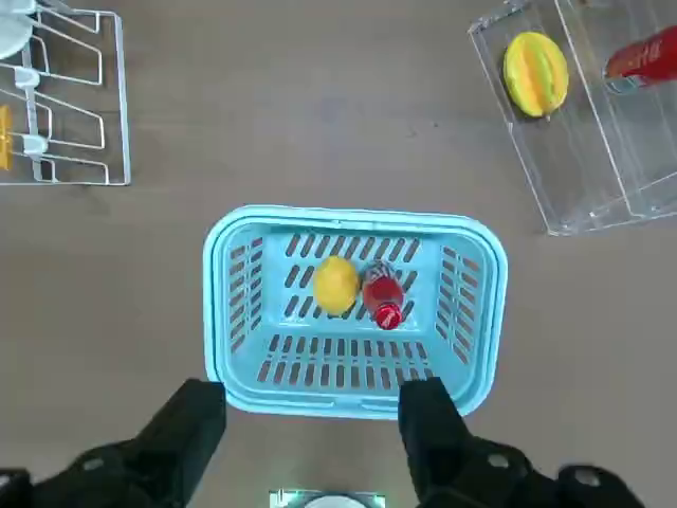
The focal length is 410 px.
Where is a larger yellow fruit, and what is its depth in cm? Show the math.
Pixel: (535, 72)
Opposite edges: (535, 31), (535, 116)
Size in pixels = 116 - 31 = 85 px
True size ≈ 10.1 cm
Depth = focal length · true size / size in pixels = 410 · 10.1 / 85 = 48.7 cm
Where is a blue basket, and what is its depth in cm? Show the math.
Pixel: (349, 218)
Opposite edges: (203, 306), (502, 321)
Size in pixels = √((502 - 203)² + (321 - 306)²) = 299 px
True size ≈ 32.1 cm
Depth = focal length · true size / size in pixels = 410 · 32.1 / 299 = 44.0 cm
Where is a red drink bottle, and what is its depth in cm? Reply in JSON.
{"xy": [382, 295], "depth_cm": 46.3}
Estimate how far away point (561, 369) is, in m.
0.64
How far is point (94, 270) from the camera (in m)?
0.62
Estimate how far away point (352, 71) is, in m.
0.56
